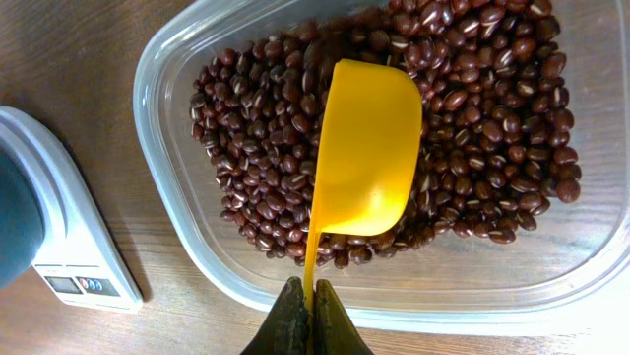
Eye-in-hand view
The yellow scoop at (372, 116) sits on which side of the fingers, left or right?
right
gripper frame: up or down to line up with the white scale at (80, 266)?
down
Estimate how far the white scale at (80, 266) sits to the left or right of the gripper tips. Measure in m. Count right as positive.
-0.232
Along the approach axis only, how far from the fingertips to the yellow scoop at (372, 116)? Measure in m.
0.022
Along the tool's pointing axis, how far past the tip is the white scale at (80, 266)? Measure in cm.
17.6
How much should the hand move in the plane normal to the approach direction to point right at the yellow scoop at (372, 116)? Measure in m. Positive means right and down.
0.018, -0.048
